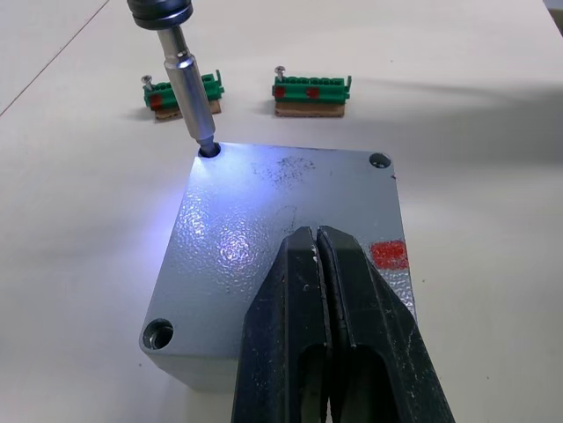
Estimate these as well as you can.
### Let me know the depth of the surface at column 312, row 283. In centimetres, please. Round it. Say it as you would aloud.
seven centimetres

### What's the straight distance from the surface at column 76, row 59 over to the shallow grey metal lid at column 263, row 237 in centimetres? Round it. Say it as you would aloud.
twenty-five centimetres

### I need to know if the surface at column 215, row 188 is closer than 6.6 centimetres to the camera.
no

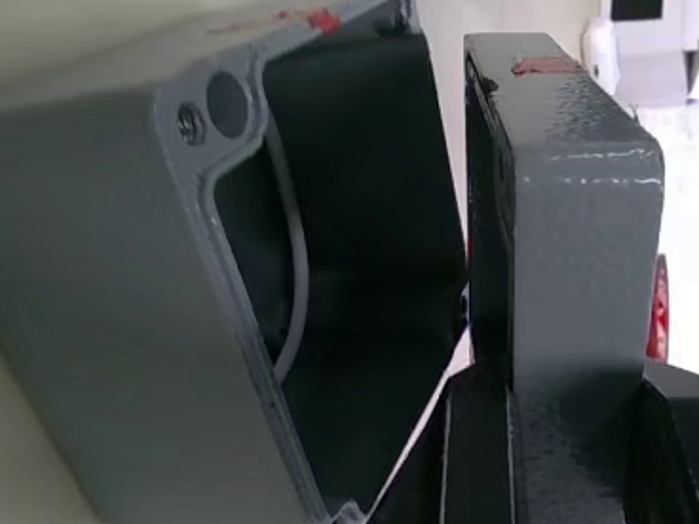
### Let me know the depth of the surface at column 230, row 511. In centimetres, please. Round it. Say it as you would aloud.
eleven centimetres

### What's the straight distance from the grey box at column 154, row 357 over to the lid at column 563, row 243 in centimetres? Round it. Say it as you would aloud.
five centimetres

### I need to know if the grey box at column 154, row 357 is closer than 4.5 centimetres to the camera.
no

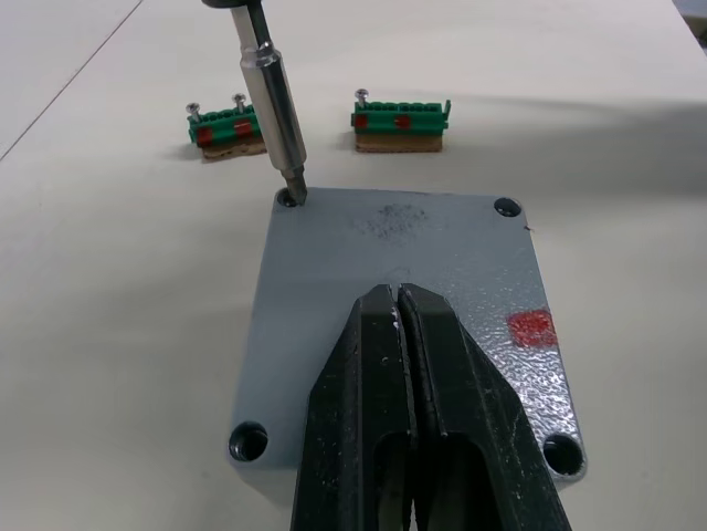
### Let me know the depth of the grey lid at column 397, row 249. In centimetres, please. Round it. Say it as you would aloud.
eleven centimetres

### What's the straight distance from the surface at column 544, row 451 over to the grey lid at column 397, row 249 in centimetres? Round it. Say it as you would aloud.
six centimetres

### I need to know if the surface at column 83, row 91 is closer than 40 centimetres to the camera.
yes

